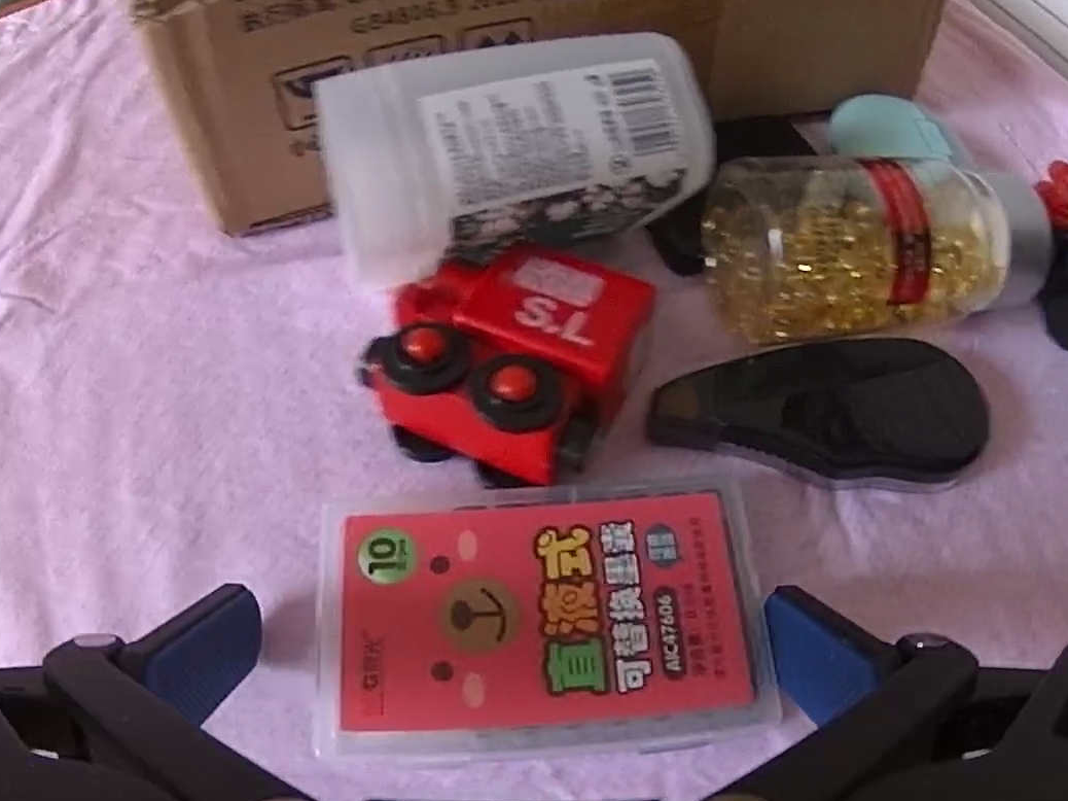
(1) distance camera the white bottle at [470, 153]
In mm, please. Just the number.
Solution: 145
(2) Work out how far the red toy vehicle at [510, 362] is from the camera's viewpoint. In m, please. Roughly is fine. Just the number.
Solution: 0.15
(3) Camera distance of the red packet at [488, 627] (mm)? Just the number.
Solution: 139
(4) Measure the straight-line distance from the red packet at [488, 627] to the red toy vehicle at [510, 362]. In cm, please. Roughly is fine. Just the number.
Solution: 5
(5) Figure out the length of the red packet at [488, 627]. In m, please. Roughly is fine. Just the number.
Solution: 0.08
